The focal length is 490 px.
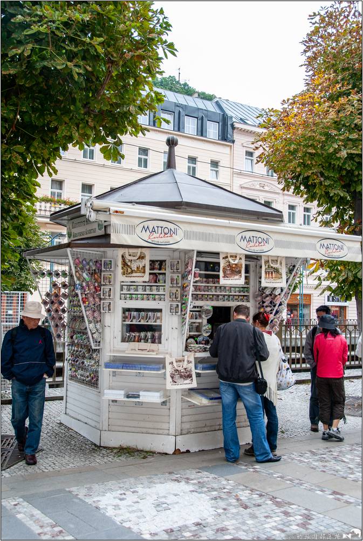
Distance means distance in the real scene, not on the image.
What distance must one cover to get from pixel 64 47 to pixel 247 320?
382 cm

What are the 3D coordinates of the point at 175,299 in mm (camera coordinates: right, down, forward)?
(-86, 381, 6445)

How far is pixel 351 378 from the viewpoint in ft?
46.4

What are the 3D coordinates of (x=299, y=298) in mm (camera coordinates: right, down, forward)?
(8154, 1955, 33656)

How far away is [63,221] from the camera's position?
324 inches

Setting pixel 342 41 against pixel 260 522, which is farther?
pixel 342 41

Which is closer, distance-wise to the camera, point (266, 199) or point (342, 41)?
point (342, 41)

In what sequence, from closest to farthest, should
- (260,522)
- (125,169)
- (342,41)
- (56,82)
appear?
(260,522)
(56,82)
(342,41)
(125,169)

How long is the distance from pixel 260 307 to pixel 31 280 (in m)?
12.0

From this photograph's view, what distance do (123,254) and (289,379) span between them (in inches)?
112

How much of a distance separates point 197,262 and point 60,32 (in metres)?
3.31

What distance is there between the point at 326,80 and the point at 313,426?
21.7 feet

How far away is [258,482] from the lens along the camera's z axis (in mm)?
5262

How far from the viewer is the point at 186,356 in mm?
6289

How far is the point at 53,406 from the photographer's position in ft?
30.4

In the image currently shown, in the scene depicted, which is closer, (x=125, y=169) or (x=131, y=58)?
(x=131, y=58)

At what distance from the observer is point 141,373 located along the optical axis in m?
6.47

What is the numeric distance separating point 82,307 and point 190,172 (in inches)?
1077

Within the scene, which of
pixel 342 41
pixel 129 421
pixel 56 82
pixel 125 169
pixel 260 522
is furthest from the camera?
pixel 125 169

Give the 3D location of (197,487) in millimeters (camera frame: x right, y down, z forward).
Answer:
(162, 2251, 5043)

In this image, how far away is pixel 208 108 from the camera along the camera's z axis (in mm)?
34625

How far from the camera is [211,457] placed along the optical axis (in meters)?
6.21

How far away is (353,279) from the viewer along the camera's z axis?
9.83 metres
